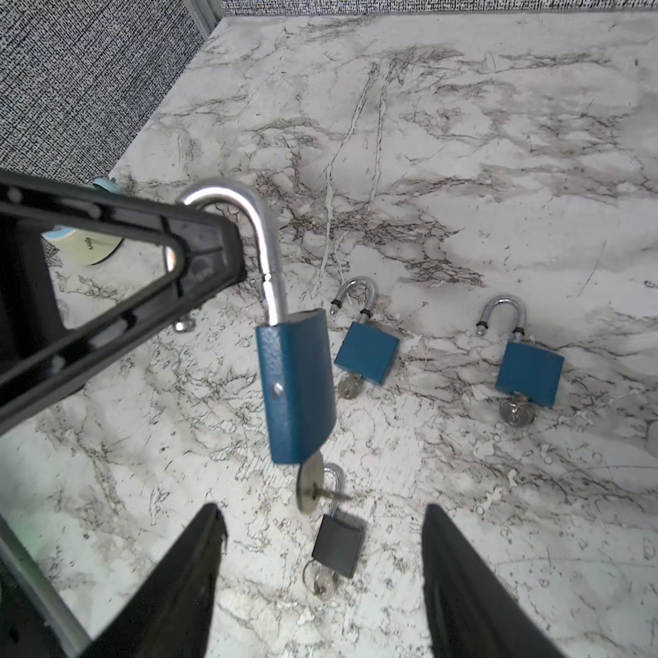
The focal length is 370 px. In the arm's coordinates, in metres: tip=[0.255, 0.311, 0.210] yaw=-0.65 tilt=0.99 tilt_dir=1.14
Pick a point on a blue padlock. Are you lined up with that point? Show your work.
Blue padlock: at (297, 392)
Spot straight below the gripper: (407, 522)
Gap right in the picture ≈ -0.001 m
Gap up in the picture ≈ 0.027 m
Picture right, in the arm's axes = (cos(yaw), sin(yaw)) = (cos(-0.65), sin(-0.65)) = (0.796, -0.605)
Picture up, in the arm's axes = (-sin(yaw), cos(yaw)) = (0.605, 0.796)
Move = gap right * picture right + gap up * picture up = -0.001 * (0.796, -0.605) + 0.027 * (0.605, 0.796) = (0.016, 0.022) m
Goal = tip + move = (0.255, 0.311) + (0.016, 0.022) = (0.271, 0.333) m
Length of the move = sqrt(0.016^2 + 0.022^2) = 0.027 m
Lined up (within 0.02 m)? 0.027 >= 0.02, so no
